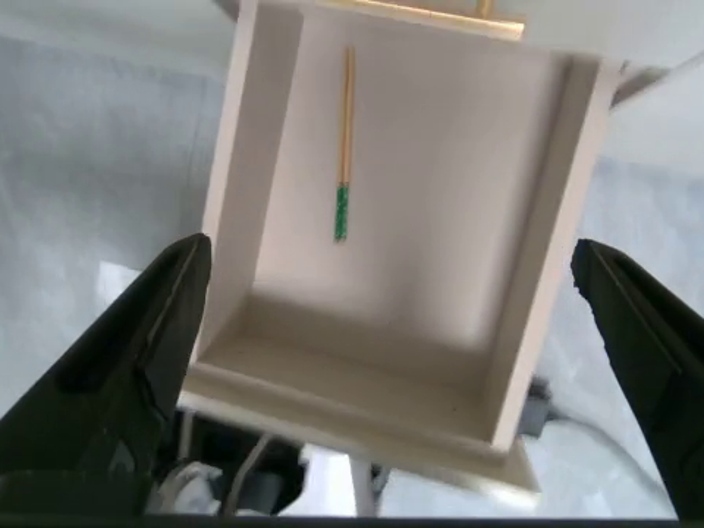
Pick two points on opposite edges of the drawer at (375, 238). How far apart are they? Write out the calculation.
True span ≈ 35.1 cm
Endpoints: (206, 206), (560, 274)
Apparent span = sqrt((560 - 206)^2 + (274 - 206)^2) = 360 px
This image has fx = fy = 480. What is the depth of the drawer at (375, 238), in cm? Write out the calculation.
Distance from the camera = focal length * true span / apparent span = 480 * 35.1 / 360 = 46.8 cm
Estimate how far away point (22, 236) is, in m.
1.12
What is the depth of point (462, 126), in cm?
57.3
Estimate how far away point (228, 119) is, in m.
0.47
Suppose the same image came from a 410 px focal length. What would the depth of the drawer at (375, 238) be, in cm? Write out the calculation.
Distance from the camera = focal length * true span / apparent span = 410 * 35.1 / 360 = 40.0 cm
